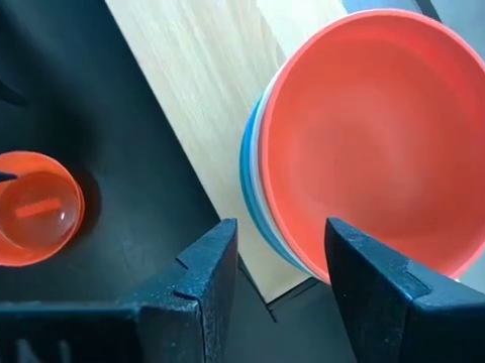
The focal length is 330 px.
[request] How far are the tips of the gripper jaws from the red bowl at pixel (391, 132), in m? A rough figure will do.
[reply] The red bowl at pixel (391, 132) is 0.15 m away.
